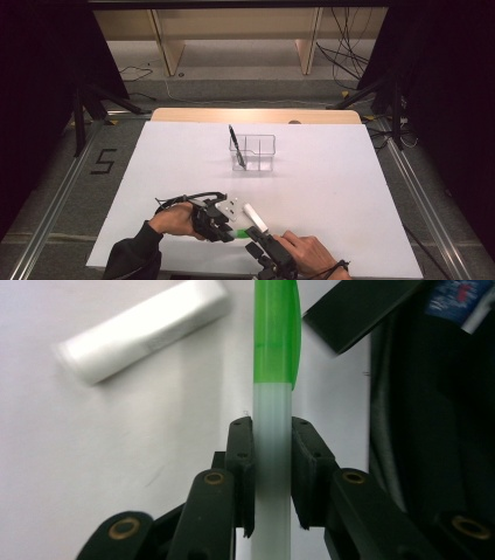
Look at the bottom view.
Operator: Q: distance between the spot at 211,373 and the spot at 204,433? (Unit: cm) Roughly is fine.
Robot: 4 centimetres.
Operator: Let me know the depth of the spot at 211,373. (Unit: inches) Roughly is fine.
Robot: 6 inches.
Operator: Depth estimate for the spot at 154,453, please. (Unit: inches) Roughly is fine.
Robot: 6 inches.
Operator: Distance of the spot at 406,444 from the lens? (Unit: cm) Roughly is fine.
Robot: 22 centimetres.
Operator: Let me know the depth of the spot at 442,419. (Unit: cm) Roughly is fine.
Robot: 22 centimetres.
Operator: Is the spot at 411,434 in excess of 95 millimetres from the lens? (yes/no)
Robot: Yes.
